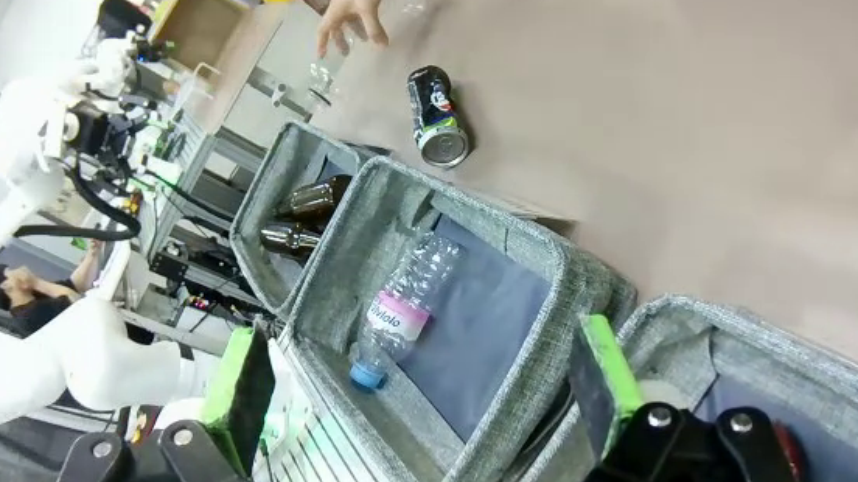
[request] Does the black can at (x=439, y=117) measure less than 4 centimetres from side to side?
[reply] No
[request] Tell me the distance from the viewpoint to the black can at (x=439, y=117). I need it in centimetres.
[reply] 63.4 centimetres
